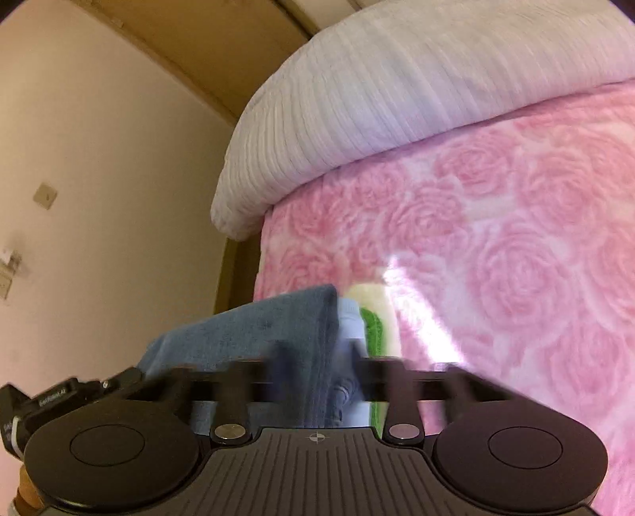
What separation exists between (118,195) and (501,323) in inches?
48.91

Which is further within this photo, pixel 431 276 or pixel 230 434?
pixel 431 276

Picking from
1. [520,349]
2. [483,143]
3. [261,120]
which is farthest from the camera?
[261,120]

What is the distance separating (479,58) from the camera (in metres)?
0.29

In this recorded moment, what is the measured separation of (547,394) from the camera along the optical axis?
193 mm

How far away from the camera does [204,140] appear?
1.34m

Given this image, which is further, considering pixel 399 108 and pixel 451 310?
pixel 399 108

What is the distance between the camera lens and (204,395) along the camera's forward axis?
82mm

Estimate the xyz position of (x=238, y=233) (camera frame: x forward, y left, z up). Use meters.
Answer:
(0.599, 0.163, 0.090)

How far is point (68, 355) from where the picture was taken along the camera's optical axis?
0.69m

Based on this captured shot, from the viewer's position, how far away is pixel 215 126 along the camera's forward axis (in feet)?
4.64

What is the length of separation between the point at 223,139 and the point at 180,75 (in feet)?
1.52

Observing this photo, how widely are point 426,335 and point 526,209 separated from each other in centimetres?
19.4

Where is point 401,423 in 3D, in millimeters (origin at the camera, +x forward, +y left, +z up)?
(61, -20, -34)

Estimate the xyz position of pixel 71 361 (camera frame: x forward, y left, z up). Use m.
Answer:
(0.692, 0.804, -0.276)

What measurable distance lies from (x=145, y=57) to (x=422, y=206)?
5.394ft

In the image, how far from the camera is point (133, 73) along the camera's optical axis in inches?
39.23

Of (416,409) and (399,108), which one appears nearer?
(416,409)

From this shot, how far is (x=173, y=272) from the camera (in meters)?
1.12

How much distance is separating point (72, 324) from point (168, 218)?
0.60m

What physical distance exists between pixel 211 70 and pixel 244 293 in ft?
3.82

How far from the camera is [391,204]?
397 mm

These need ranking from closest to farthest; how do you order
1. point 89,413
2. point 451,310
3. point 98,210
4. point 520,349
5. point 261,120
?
point 89,413, point 520,349, point 451,310, point 261,120, point 98,210
